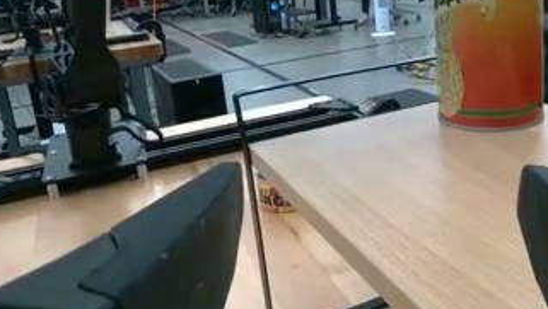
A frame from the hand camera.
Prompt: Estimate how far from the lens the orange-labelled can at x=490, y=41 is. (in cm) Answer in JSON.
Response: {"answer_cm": 31.5}

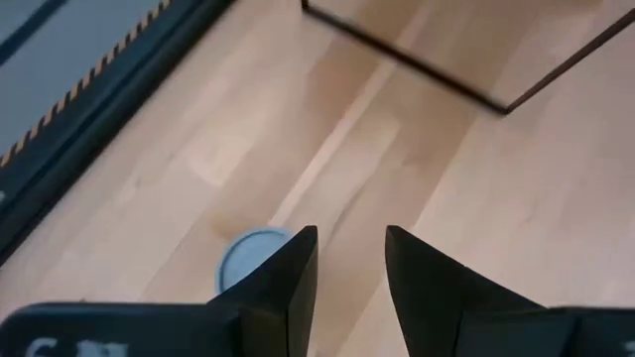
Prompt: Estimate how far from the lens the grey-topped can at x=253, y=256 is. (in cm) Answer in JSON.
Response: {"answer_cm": 21.5}

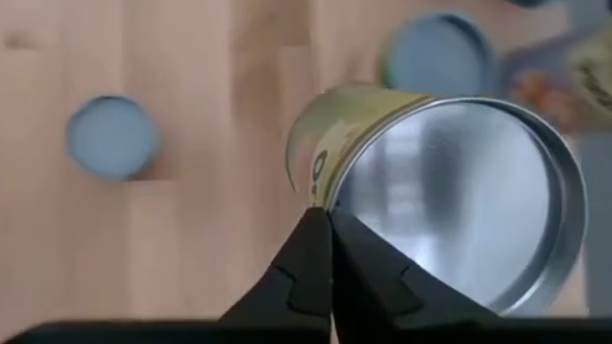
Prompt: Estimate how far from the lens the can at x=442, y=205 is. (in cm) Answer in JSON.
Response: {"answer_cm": 13.8}

